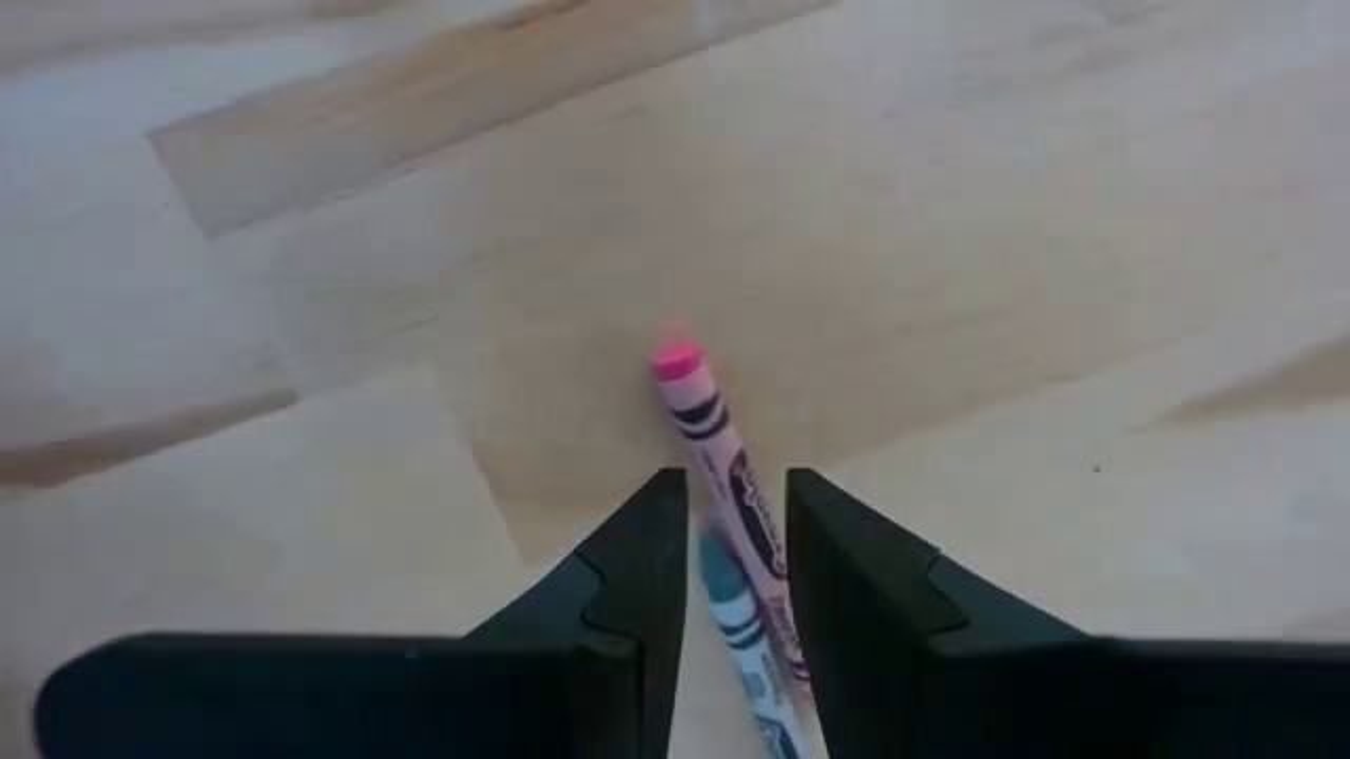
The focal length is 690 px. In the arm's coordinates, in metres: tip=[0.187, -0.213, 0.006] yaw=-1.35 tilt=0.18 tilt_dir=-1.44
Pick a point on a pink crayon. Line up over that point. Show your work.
Pink crayon: at (697, 403)
Spot straight below the gripper: (723, 467)
Offset right in the image ≈ -0.004 m
Offset up in the image ≈ 0.012 m
Image right, in the arm's axes = (cos(yaw), sin(yaw)) = (cos(-1.35), sin(-1.35)) = (0.219, -0.976)
Image up, in the arm's axes = (-sin(yaw), cos(yaw)) = (0.976, 0.219)
Move = offset right * image right + offset up * image up = -0.004 * (0.219, -0.976) + 0.012 * (0.976, 0.219) = (0.011, 0.007) m
Goal = tip + move = (0.187, -0.213) + (0.011, 0.007) = (0.198, -0.206) m
Distance to move = sqrt(0.011^2 + 0.007^2) = 0.013 m
Lined up before moving (within 0.02 m)? 0.013 < 0.02, so yes
